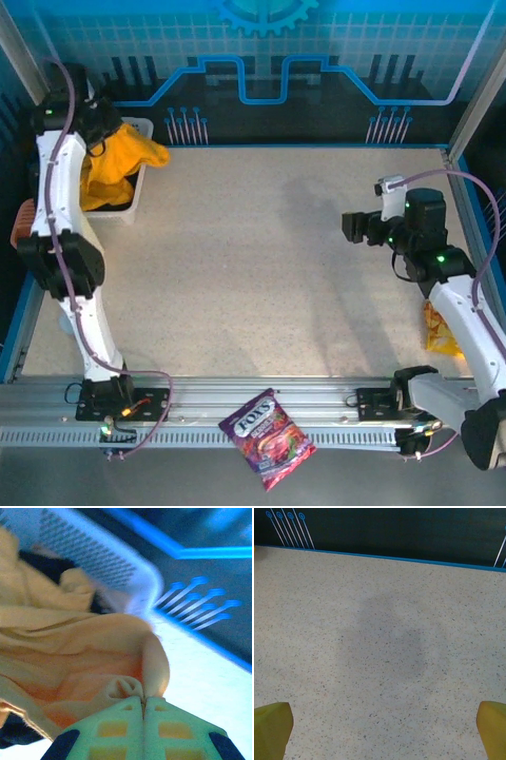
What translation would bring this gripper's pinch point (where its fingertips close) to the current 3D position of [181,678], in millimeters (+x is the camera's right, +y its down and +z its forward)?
(107, 59, 323)

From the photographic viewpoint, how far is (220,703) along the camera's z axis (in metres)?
0.430

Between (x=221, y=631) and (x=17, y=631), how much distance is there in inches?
14.83

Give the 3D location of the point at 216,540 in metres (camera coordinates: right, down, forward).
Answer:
(0.118, -0.122, 0.256)

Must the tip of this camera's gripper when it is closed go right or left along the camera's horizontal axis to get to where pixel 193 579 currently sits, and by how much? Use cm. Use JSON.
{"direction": "right", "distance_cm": 10.5}

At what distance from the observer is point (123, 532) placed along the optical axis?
0.308 metres

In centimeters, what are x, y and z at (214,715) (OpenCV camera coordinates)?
(18.9, 17.2, 41.9)

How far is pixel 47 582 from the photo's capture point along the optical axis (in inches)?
11.00

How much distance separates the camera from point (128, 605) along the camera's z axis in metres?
0.336

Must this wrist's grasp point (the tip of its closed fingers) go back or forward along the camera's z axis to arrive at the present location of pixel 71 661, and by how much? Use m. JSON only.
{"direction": "forward", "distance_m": 0.146}

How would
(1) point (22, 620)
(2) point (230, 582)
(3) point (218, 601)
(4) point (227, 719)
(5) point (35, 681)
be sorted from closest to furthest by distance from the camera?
(5) point (35, 681) < (1) point (22, 620) < (2) point (230, 582) < (3) point (218, 601) < (4) point (227, 719)

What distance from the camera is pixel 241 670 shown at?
0.471m

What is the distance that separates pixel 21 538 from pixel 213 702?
0.474m

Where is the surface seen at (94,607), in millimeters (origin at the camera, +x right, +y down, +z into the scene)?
(-46, -39, 307)

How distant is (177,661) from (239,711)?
0.189m

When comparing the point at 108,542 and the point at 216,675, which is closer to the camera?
the point at 108,542

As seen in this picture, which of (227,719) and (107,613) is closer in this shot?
(107,613)

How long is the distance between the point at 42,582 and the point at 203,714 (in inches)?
15.08

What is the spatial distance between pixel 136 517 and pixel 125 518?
17 mm

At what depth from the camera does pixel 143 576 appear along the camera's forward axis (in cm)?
33.1

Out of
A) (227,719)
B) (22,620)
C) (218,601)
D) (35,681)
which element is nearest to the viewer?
(35,681)

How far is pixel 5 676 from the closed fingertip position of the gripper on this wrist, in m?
0.169

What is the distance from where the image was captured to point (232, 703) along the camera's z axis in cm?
44.0

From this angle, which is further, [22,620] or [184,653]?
[184,653]

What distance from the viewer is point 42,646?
0.243 metres

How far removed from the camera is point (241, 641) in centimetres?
42.8

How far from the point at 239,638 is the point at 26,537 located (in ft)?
1.452
